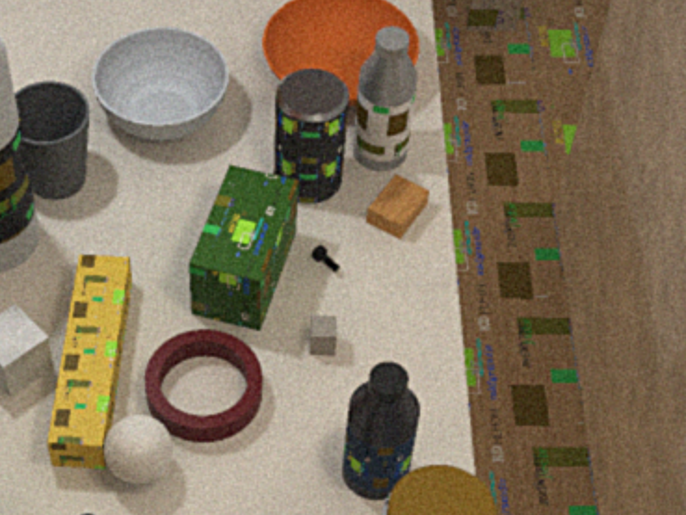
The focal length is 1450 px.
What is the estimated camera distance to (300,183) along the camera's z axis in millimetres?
1363

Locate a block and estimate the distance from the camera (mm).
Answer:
(12, 350), 1214 mm

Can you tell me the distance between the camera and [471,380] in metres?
2.313

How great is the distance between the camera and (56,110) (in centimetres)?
136.8

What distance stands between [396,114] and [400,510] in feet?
1.432

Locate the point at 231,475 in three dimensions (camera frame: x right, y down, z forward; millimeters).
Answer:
(-93, 182, 1206)

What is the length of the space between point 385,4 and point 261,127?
0.190m

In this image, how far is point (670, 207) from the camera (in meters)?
1.845

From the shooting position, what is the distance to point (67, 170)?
1343 millimetres

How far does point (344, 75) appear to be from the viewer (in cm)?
149.4

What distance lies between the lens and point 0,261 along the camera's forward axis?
1.309m

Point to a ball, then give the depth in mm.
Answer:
[138, 448], 1155 mm

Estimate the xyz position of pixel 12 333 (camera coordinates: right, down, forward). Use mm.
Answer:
(-282, 65, 1224)

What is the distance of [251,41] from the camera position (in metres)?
1.523
